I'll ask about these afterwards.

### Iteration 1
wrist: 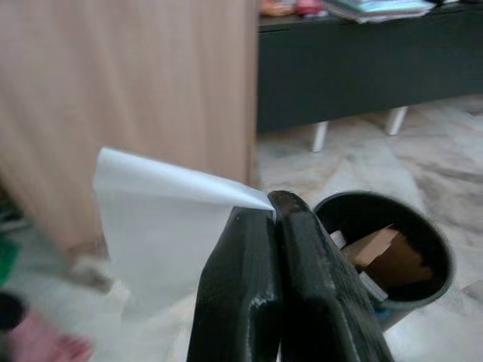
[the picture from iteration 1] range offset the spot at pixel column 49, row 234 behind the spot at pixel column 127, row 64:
9 in.
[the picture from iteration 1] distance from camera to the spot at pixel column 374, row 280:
29 in.

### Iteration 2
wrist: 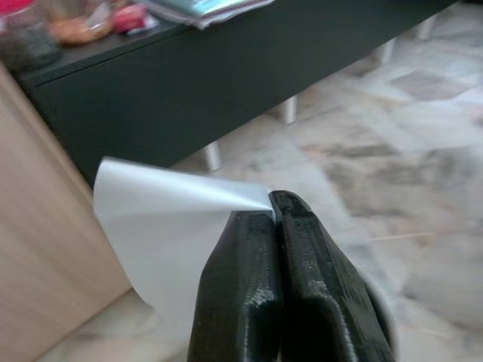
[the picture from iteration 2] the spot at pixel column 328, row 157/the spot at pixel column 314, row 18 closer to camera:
The spot at pixel column 314, row 18.
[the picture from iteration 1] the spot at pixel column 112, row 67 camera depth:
22 in.
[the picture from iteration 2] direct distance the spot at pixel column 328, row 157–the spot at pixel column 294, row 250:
41 in.
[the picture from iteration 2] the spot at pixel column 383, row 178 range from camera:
38 in.
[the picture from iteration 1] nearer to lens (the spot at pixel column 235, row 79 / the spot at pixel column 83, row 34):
The spot at pixel column 83, row 34.
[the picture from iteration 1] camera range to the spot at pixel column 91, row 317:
31 in.
